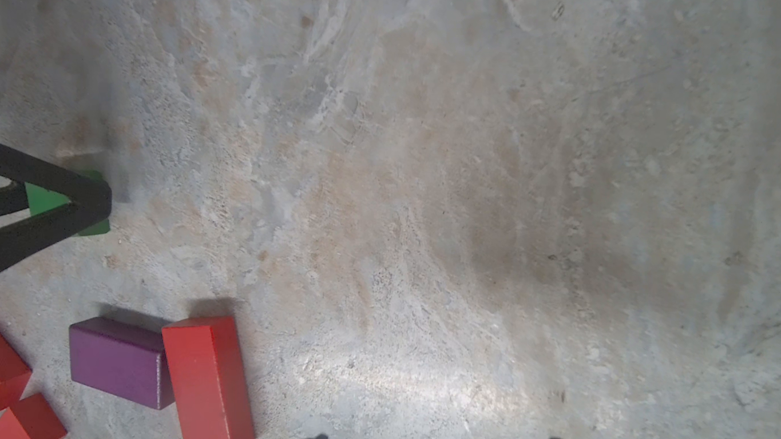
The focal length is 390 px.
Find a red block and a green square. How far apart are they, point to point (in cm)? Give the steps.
Red block: pixel (201, 340), depth ≈ 17.3 cm
Green square: pixel (44, 202), depth ≈ 17.7 cm
Difference across the image ≈ 9.5 cm
Depth difference = 17.7 - 17.3 = 0.4 cm
Straight-line distance = √(difference across the image² + depth difference²) = √(9.5² + 0.4²) = 9.5 cm
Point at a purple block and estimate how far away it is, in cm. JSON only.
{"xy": [117, 354], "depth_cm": 18.9}
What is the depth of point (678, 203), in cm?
12.9
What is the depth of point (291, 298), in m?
0.176
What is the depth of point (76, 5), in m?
0.191
